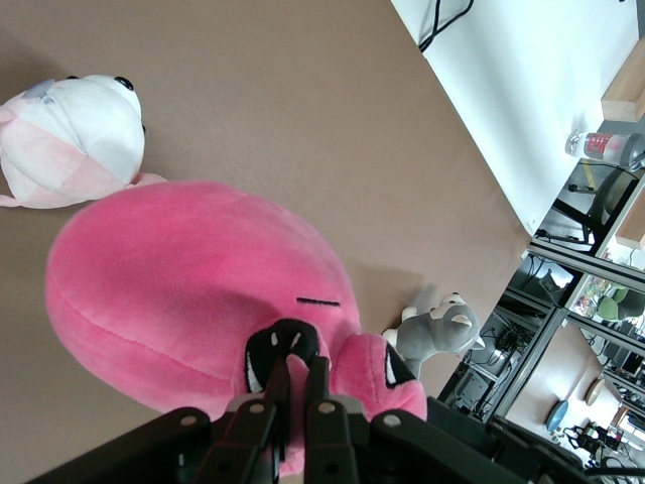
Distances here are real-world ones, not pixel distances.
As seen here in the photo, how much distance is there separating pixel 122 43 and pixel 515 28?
76.3cm

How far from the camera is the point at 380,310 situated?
33.44 inches

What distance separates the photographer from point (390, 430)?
4.19 inches

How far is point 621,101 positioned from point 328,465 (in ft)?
4.560

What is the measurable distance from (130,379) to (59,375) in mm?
423

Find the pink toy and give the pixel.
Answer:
(180,291)

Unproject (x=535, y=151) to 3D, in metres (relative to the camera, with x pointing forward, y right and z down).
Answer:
(1.019, 0.552, -0.249)

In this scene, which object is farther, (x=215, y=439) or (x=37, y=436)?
(x=37, y=436)

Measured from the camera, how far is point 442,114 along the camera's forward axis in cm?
76.5

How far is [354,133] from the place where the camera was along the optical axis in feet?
2.143

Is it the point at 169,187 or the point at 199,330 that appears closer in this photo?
the point at 199,330

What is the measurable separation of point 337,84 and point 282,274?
485 mm

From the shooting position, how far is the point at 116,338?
0.579 ft

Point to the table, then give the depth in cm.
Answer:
[302, 121], 58.9 cm

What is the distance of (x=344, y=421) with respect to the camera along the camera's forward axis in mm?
111

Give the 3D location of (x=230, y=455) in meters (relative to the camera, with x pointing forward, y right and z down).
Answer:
(0.091, -0.022, 0.049)

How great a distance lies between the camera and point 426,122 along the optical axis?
2.450ft

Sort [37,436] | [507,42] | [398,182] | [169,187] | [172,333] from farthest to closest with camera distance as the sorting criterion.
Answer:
[507,42], [398,182], [37,436], [169,187], [172,333]

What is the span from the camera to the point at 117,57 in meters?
0.427
